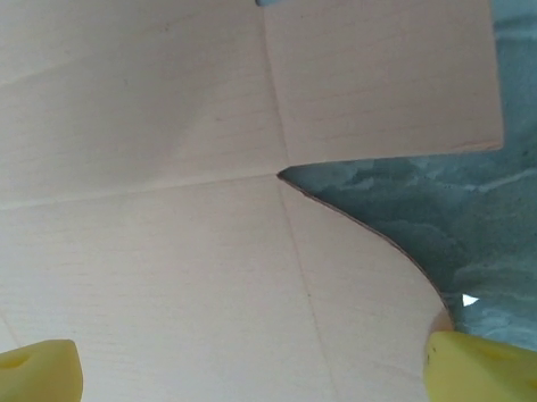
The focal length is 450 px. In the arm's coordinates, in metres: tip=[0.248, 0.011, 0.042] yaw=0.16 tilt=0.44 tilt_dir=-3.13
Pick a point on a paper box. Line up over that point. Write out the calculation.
Paper box: at (167, 258)
Spot straight below the gripper: (302, 276)
Offset right in the picture ≈ -0.043 m
Offset up in the picture ≈ -0.003 m
Picture right, in the arm's axes = (cos(yaw), sin(yaw)) = (cos(0.16), sin(0.16)) = (0.987, 0.159)
Picture up, in the arm's axes = (-sin(yaw), cos(yaw)) = (-0.159, 0.987)
Move = offset right × picture right + offset up × picture up = -0.043 × (0.987, 0.159) + (-0.003) × (-0.159, 0.987) = (-0.042, -0.010) m
New position = tip + move = (0.248, 0.011) + (-0.042, -0.010) = (0.206, 0.001) m
Length of the move = √((-0.042)² + (-0.010)²) = 0.043 m
Lined up before moving (within 0.02 m)? 0.043 ≥ 0.02, so no
